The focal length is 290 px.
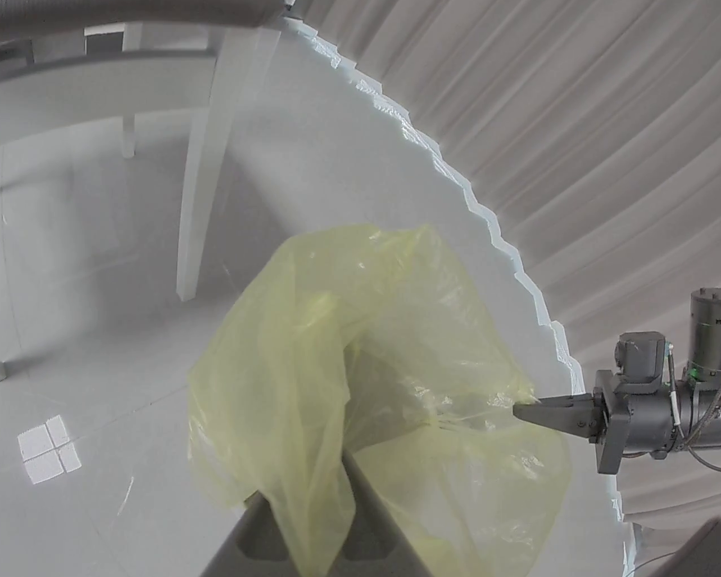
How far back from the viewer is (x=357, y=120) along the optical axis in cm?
106.3

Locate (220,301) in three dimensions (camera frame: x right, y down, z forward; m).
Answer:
(-0.242, 0.023, 0.466)

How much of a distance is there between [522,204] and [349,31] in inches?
47.36

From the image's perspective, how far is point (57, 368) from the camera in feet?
0.88

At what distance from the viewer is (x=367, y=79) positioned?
1.31m

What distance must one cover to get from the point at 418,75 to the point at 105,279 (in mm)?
1442

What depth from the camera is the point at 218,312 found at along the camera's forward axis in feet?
1.50

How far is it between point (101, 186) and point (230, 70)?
1.613 feet

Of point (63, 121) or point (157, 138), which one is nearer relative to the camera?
point (63, 121)

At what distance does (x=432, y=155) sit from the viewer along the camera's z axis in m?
1.28

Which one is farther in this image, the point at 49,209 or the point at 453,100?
the point at 453,100

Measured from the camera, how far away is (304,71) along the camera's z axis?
1.08m

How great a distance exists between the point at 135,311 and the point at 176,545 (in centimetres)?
36.3

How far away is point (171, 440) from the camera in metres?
0.33

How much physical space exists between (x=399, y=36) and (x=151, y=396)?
163.9 centimetres

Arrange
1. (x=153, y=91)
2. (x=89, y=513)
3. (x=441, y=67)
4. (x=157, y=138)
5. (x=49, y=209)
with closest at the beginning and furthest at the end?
(x=153, y=91) < (x=89, y=513) < (x=49, y=209) < (x=157, y=138) < (x=441, y=67)

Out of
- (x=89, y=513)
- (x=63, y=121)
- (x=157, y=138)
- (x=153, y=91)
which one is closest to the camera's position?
(x=63, y=121)

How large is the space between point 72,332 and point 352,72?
164.1cm

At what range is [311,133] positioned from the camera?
2.810 feet

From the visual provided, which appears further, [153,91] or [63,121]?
[153,91]

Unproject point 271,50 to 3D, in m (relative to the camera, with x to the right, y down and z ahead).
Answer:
(-0.354, -1.069, 1.038)

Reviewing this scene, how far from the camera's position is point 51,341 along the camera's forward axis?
0.909 feet

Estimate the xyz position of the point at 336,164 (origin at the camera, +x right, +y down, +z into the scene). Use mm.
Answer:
(-62, -373, 839)
